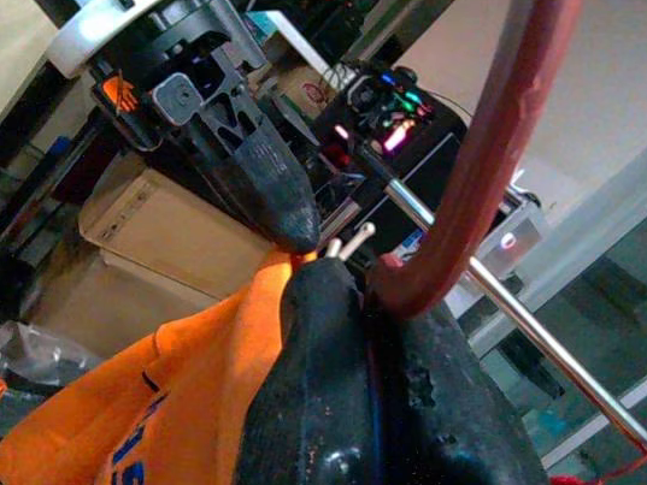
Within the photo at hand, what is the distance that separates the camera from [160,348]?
33.2cm

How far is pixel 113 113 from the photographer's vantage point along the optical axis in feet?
0.591

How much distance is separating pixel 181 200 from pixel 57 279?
1.032 ft

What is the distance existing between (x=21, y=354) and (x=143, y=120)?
0.944 m

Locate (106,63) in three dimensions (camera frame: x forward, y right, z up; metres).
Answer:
(0.168, -0.074, 0.061)

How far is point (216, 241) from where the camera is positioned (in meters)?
1.069

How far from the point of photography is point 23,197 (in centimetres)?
89.7

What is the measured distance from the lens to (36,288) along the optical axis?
1.060m

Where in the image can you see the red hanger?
(507, 130)

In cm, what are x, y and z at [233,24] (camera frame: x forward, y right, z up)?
(17.4, -3.2, 7.7)

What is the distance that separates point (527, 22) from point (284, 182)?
133mm

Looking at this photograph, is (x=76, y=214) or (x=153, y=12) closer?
(x=153, y=12)

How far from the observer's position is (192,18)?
0.164 metres

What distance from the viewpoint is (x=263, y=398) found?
63mm

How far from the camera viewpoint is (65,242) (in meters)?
1.041

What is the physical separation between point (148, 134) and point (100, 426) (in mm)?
241

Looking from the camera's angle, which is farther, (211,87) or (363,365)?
(211,87)

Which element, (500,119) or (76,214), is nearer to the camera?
(500,119)
